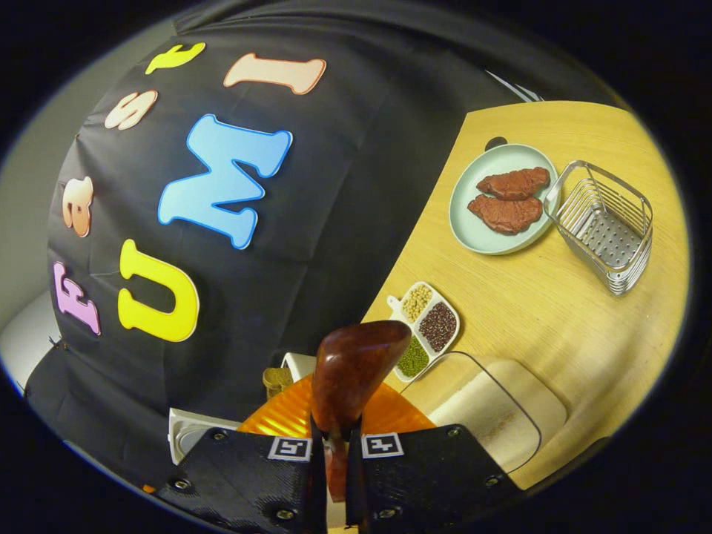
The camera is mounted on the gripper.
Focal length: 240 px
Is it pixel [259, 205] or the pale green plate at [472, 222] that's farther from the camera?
Pixel [259, 205]
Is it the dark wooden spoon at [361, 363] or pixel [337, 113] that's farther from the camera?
Pixel [337, 113]
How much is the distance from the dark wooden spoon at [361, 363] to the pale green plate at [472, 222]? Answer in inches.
Approximately 14.1 inches
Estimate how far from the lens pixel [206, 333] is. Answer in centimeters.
Approximately 57.2 centimeters
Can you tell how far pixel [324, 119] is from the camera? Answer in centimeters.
Approximately 47.0 centimeters
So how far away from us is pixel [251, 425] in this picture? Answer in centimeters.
Approximately 7.1 centimeters
